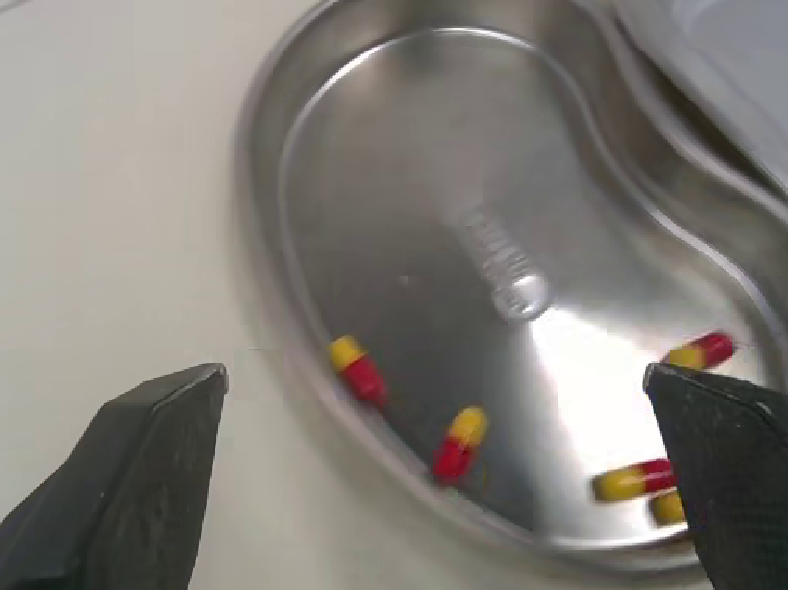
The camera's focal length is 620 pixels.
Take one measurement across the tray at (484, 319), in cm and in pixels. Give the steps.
Real size ≈ 11.5 cm
Edges: (358, 441), (682, 131)
Apparent size = √((682 - 358)² + (441 - 131)²) = 448 px
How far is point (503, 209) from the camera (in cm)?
18.4
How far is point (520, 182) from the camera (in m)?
0.187
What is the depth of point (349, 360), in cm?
14.8
